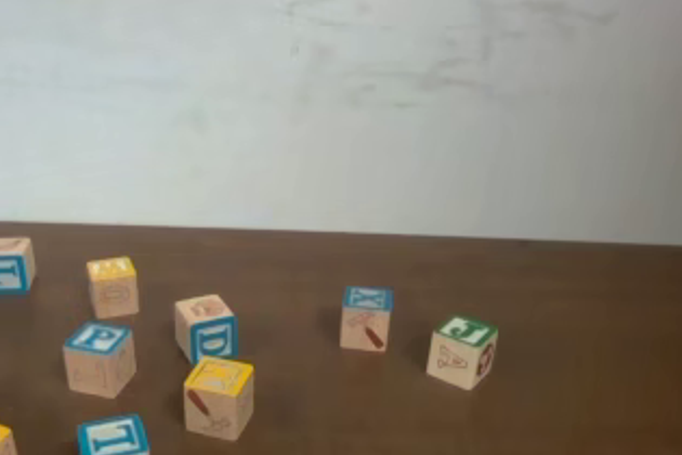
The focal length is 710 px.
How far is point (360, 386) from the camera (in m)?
0.43
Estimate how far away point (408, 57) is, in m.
0.55
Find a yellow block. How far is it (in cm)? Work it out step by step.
Location: (221, 375)
Opposite edges: (194, 371), (245, 381)
Span in the image = sqrt((245 - 194)^2 + (381 - 371)^2) = 52 px
Real span ≈ 2.8 cm
Distance from the camera = focal length * real span / span in the image = 710 * 2.8 / 52 = 38.2 cm
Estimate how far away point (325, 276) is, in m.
0.56
